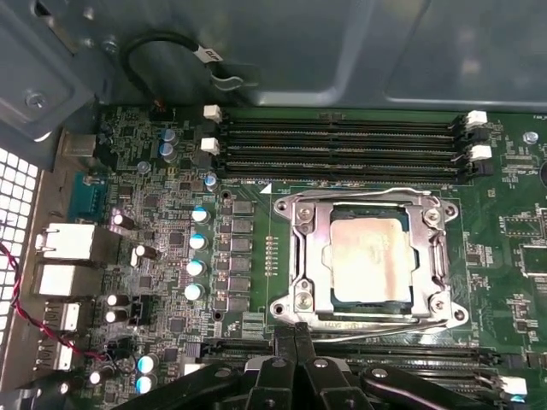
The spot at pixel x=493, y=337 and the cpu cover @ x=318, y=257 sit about 9.9 cm from each other.
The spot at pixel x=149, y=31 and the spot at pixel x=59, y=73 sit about 4.3 cm from each other.
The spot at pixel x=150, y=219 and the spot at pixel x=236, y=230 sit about 5.0 cm from each other.
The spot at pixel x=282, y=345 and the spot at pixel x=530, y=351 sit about 13.5 cm from each other.
